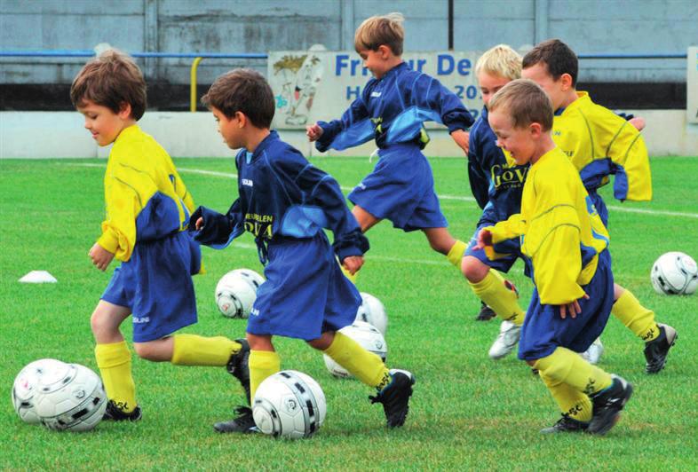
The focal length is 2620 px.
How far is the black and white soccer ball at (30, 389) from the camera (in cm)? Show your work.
Endpoints: (49, 358), (23, 421)
Real size ~ 28.0 cm
Size in the image = sqrt((49 - 23)**2 + (421 - 358)**2) = 68 px
Distance = focal length * real size / size in the image = 2620 * 28.0 / 68 = 1078.8 cm
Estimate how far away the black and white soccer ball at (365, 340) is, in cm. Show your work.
Endpoints: (324, 364), (383, 335)
Real size ~ 32.9 cm
Size in the image = sqrt((383 - 324)**2 + (364 - 335)**2) = 66 px
Distance = focal length * real size / size in the image = 2620 * 32.9 / 66 = 1306.0 cm
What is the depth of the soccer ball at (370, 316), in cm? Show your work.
Endpoints: (361, 292), (385, 334)
Real size ~ 27.1 cm
Size in the image = sqrt((385 - 361)**2 + (334 - 292)**2) = 48 px
Distance = focal length * real size / size in the image = 2620 * 27.1 / 48 = 1479.2 cm
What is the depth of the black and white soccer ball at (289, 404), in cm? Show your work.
Endpoints: (252, 405), (327, 405)
Real size ~ 29.1 cm
Size in the image = 327 - 252 = 75 px
Distance = focal length * real size / size in the image = 2620 * 29.1 / 75 = 1016.6 cm
